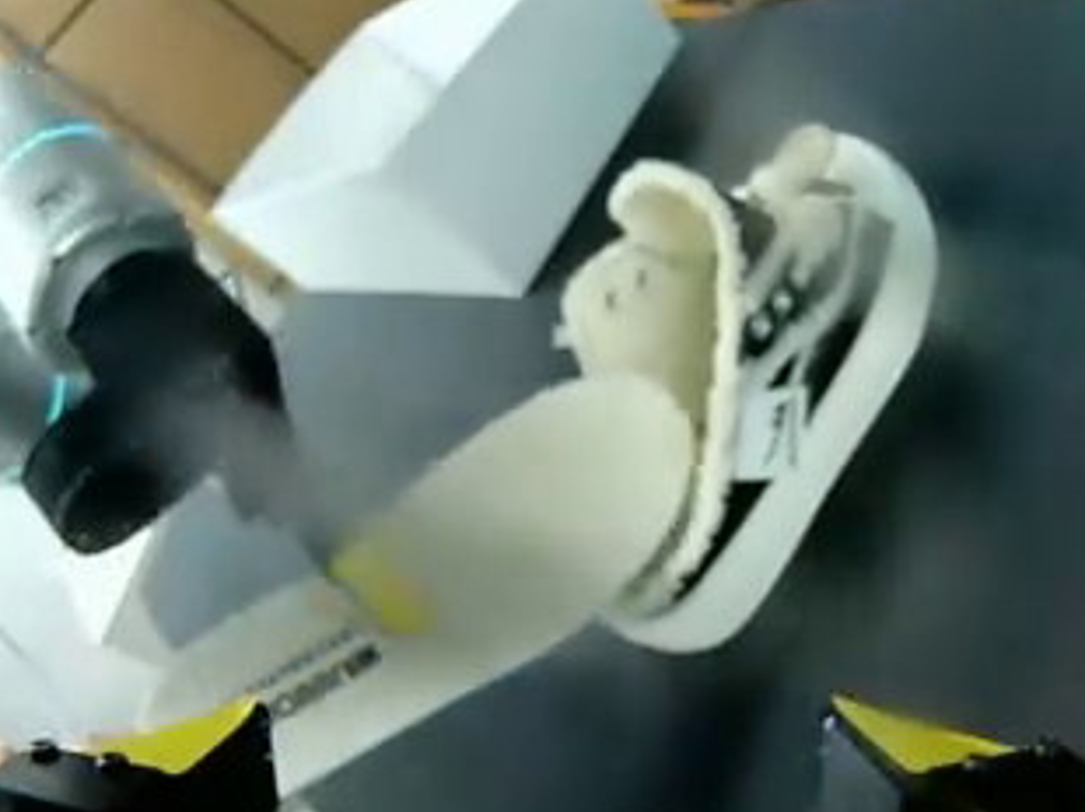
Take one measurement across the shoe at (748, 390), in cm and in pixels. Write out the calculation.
Real size ≈ 13.6 cm
Opposite edges: (564, 298), (855, 444)
Size in pixels = √((855 - 564)² + (444 - 298)²) = 326 px
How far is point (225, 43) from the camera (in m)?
1.266
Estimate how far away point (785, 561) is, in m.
0.295
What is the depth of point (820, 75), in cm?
43.8
